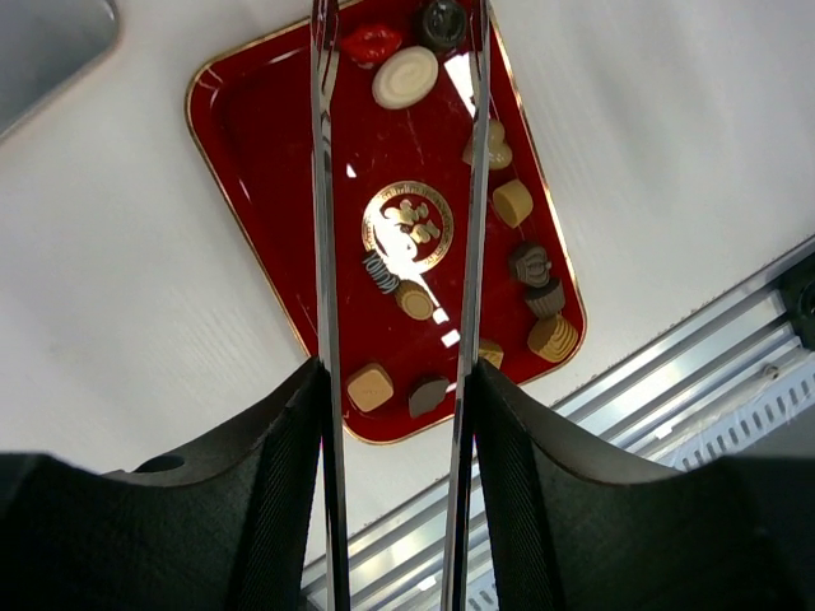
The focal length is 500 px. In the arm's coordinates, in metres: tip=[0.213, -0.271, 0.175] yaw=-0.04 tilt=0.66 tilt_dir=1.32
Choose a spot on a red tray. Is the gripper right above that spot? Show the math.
Red tray: at (255, 140)
Going straight down, the gripper lands at: (356, 276)
Error right in the picture ≈ -0.055 m
Error up in the picture ≈ 0.077 m
Picture right, in the arm's axes = (cos(yaw), sin(yaw)) = (cos(-0.04), sin(-0.04)) = (0.999, -0.040)
Picture up, in the arm's axes = (-sin(yaw), cos(yaw)) = (0.040, 0.999)
Move = error right · picture right + error up · picture up = -0.055 · (0.999, -0.040) + 0.077 · (0.040, 0.999) = (-0.052, 0.079) m
Target = tip + move = (0.213, -0.271) + (-0.052, 0.079) = (0.161, -0.192) m
Length of the move = √((-0.052)² + 0.079²) = 0.095 m
Lined up (within 0.02 m)? 0.095 ≥ 0.02, so no
